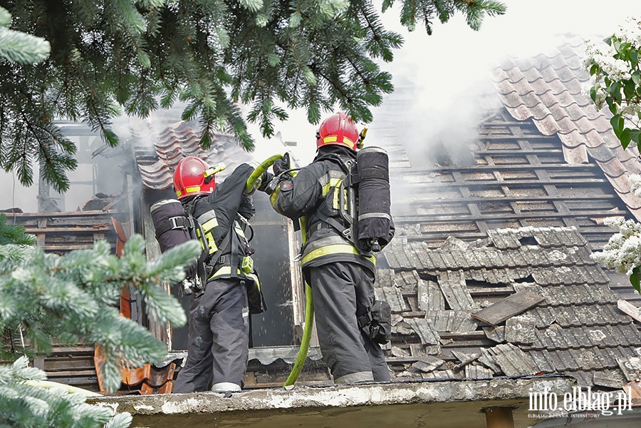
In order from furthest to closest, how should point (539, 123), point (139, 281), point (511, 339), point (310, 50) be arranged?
point (539, 123) > point (511, 339) > point (310, 50) > point (139, 281)

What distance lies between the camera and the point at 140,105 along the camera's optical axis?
6160mm

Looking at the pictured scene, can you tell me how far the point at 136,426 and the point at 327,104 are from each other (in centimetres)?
159

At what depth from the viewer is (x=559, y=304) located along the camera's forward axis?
1412 cm

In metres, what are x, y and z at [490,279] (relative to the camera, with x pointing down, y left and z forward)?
(0.65, -1.68, 14.80)

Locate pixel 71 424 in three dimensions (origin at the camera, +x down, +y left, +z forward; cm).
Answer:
(43, 51, 309)

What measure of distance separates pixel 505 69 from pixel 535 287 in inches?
380

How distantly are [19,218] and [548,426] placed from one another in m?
6.82

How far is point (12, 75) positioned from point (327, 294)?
3862mm

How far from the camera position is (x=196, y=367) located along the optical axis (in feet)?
35.4

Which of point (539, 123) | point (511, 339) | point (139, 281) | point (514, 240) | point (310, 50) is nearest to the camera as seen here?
point (139, 281)

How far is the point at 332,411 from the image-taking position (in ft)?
19.1

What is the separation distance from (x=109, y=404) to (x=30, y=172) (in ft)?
4.67

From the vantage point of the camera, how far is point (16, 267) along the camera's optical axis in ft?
10.3

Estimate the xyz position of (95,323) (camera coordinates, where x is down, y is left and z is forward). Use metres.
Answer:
(0.21, 0.43, 2.82)

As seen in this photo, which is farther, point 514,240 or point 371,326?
point 514,240

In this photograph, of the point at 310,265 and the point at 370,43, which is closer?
the point at 370,43

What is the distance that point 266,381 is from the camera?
13008 mm

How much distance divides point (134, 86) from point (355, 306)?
3762 mm

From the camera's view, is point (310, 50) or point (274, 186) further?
point (274, 186)

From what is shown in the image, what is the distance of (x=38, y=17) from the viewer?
5.26 metres

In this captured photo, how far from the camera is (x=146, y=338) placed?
2783 millimetres

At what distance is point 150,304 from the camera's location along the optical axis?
2750 mm
